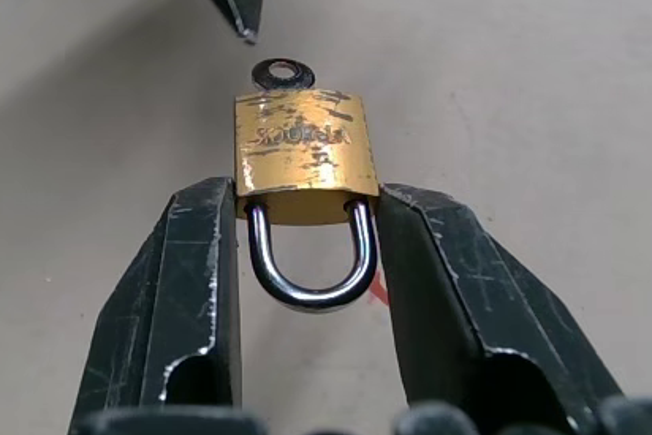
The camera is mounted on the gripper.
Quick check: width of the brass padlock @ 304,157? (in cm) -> 2.3 cm
